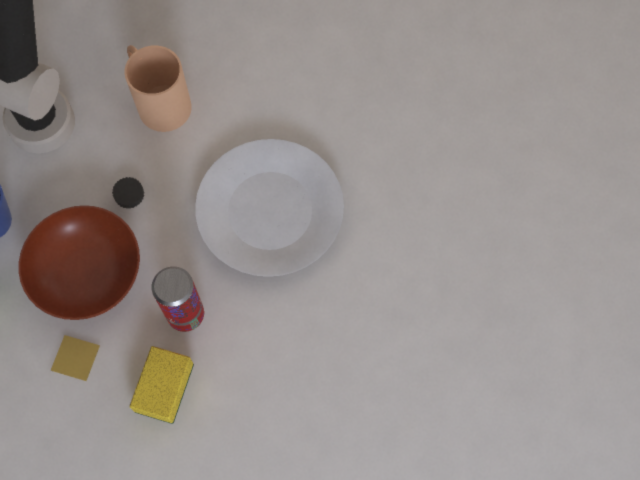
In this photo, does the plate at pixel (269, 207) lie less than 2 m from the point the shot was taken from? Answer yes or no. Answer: yes
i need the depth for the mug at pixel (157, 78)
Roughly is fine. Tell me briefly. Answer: About 1.4 m from the camera.
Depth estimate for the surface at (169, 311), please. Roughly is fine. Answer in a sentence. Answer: It's 1.2 m away.
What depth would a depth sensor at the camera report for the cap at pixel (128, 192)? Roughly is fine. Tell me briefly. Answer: Estimated at 1.4 m.
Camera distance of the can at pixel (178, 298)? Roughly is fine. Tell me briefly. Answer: 1.2 m.
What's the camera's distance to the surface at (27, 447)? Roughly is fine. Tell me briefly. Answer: Close to 1.3 m.
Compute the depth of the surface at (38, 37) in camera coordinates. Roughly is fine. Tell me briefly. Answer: 1.5 m or so.
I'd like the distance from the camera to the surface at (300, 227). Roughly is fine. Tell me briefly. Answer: 1.4 m.
